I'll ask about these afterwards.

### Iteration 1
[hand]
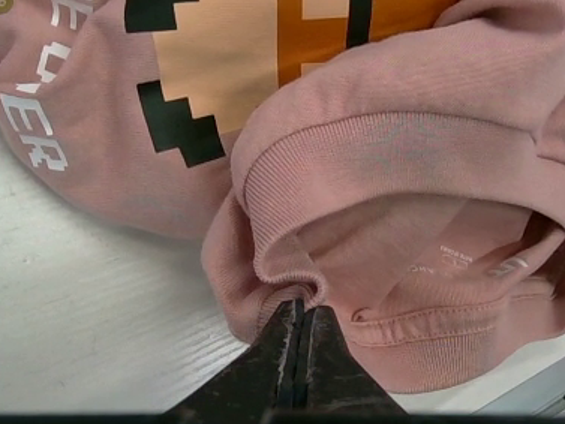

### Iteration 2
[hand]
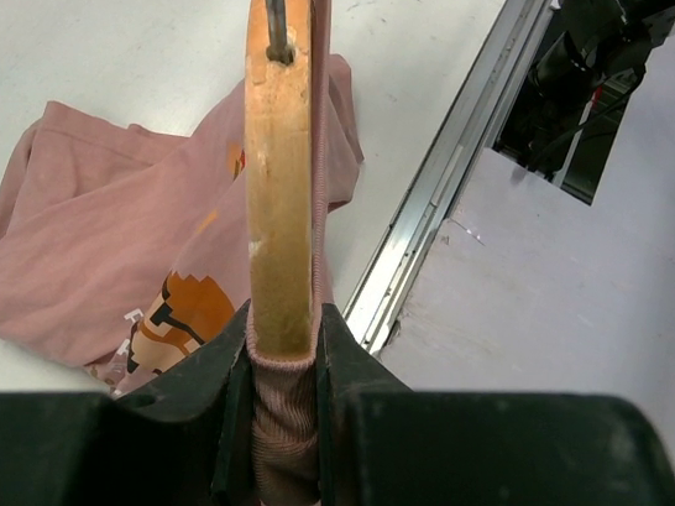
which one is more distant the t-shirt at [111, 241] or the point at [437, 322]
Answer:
The point at [437, 322].
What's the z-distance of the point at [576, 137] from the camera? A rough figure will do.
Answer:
Approx. 20 inches.
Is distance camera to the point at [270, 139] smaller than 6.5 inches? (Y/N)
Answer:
Y.
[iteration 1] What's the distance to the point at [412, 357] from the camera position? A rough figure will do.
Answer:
Approx. 8 inches.
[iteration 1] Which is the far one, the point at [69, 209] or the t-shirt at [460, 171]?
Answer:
The point at [69, 209].
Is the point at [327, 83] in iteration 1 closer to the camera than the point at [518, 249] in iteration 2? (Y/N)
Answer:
Y.
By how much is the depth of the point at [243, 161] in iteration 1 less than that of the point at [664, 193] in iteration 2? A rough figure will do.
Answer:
14 inches.
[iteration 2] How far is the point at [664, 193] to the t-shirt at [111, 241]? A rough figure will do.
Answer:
Approx. 21 inches.
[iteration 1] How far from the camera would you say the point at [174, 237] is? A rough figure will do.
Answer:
Approx. 9 inches.
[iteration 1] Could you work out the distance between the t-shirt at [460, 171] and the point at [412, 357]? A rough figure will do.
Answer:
Approx. 3 inches.
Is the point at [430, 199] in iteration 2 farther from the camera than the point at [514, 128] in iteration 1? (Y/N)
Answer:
Y.
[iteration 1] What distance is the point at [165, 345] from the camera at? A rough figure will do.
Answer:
Approx. 8 inches.
